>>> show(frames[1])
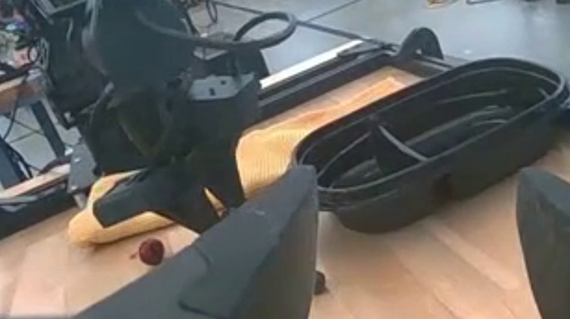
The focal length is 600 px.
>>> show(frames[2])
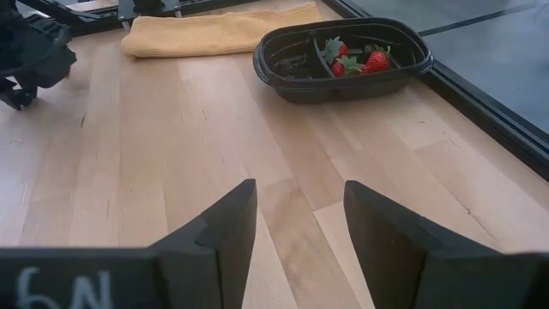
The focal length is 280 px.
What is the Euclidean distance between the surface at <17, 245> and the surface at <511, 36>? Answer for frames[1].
114.8 inches

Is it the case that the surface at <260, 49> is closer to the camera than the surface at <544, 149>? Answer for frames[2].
no

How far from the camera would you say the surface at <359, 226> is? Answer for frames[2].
3.6 inches

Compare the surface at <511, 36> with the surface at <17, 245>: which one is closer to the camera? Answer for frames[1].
the surface at <17, 245>

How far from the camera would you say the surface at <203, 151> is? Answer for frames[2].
13.2 inches

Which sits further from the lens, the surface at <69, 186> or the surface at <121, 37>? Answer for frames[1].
the surface at <69, 186>

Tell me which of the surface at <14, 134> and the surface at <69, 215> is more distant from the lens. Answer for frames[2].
the surface at <14, 134>

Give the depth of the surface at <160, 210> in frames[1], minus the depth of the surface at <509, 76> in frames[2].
-49.7 inches

